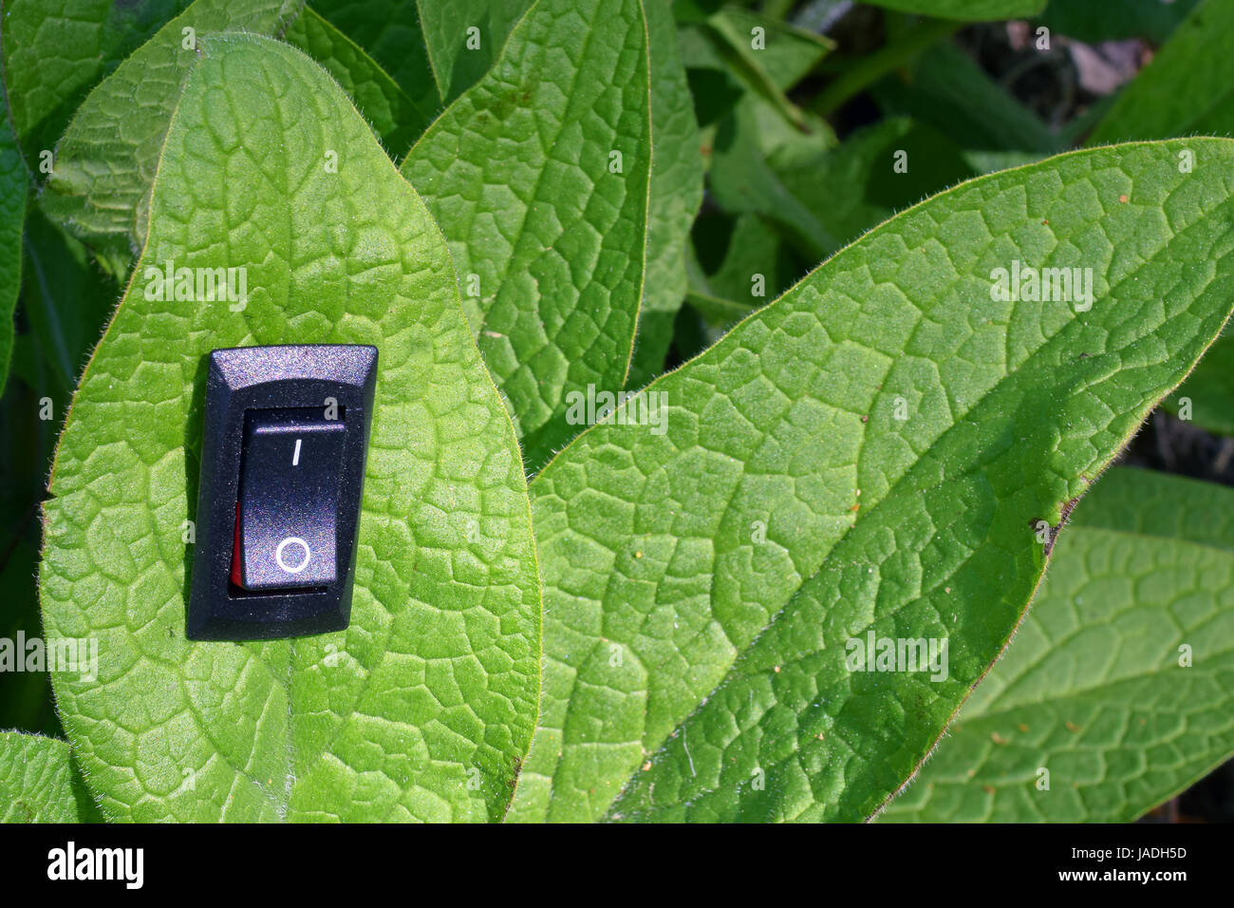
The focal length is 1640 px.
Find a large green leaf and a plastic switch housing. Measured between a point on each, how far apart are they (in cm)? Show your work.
Large green leaf: pixel (416, 517), depth: about 17.4 cm
Plastic switch housing: pixel (279, 489), depth: about 16.6 cm
Difference across the image: about 1.3 cm
Depth difference = 17.4 - 16.6 = 0.8 cm
Straight-line distance = sqrt(difference across the image^2 + depth difference^2) = sqrt(1.3^2 + 0.8^2) = 1.5 cm
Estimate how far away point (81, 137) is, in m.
0.18
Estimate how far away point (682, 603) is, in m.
0.19
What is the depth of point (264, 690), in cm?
17.7
